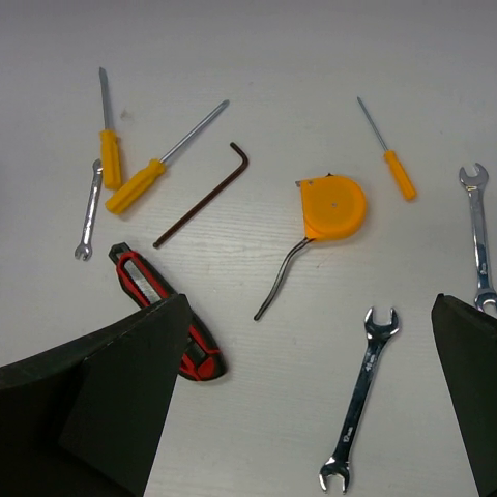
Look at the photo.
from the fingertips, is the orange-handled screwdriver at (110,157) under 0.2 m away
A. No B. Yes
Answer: A. No
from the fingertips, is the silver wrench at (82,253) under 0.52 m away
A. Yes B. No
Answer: A. Yes
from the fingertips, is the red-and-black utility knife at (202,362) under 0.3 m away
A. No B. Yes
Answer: B. Yes
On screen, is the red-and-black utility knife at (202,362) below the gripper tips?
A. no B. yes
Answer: B. yes
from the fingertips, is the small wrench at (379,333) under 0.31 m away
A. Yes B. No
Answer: A. Yes
